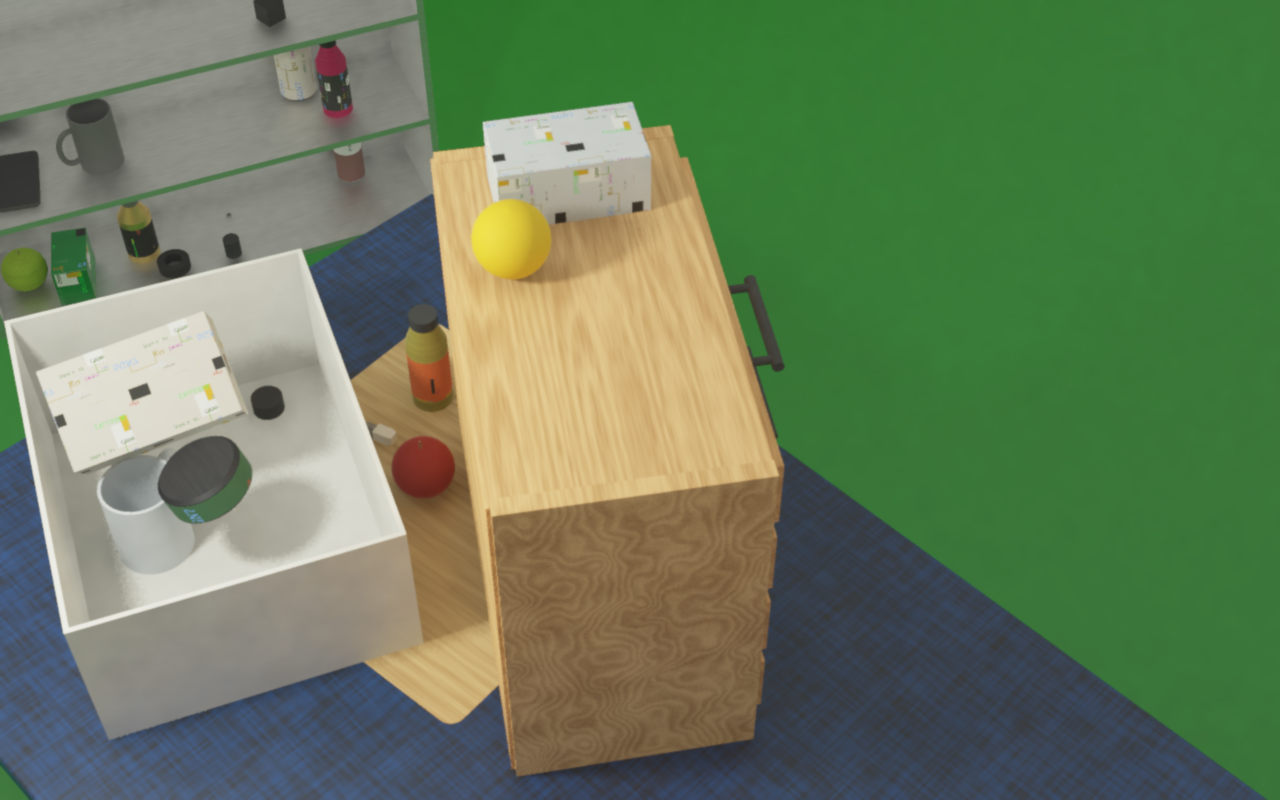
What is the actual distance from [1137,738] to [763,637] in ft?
1.226

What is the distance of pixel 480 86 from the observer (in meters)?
3.548

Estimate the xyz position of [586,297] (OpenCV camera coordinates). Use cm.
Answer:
(-4.5, -8.6, 144.0)

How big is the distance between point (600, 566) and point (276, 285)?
0.621 m

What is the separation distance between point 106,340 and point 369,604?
1.414 ft

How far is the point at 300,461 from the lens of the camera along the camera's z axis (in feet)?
5.932

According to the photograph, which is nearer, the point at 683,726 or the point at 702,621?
the point at 702,621

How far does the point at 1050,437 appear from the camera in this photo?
290.4cm

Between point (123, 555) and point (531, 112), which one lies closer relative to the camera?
point (123, 555)

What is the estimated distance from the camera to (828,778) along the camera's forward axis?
156.1 centimetres

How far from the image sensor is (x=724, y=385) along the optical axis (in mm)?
1373

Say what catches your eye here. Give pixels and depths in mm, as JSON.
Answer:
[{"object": "mug", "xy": [147, 530], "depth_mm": 1659}, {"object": "box", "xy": [571, 162], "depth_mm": 1460}]

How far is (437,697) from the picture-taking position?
1617 mm

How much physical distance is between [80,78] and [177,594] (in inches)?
55.32

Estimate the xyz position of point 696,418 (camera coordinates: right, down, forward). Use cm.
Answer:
(4.4, 1.4, 134.9)

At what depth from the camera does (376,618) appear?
1.603m

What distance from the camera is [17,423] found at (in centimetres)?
292.0

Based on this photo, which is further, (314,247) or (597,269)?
(314,247)
